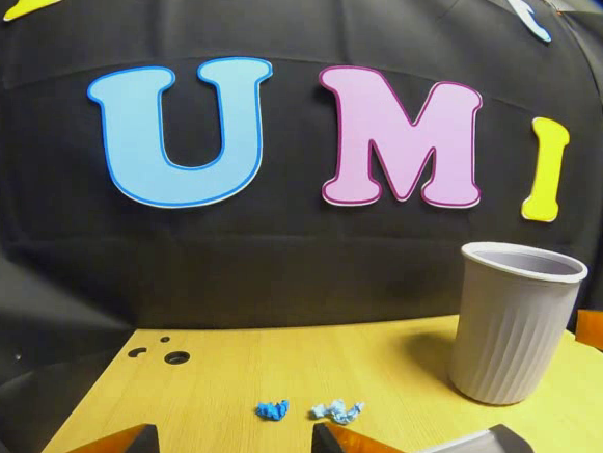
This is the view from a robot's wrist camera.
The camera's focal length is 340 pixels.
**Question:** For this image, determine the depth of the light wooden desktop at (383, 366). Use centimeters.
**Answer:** The camera is 55.3 centimetres from the light wooden desktop at (383, 366).

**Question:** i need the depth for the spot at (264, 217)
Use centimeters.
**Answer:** Its depth is about 60.8 centimetres.

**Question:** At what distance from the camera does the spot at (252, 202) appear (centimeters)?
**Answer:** Close to 59.5 centimetres.

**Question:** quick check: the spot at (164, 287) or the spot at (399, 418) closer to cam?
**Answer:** That's the spot at (399, 418).

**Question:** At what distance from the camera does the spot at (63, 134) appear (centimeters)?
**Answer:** Depth: 48.3 centimetres.

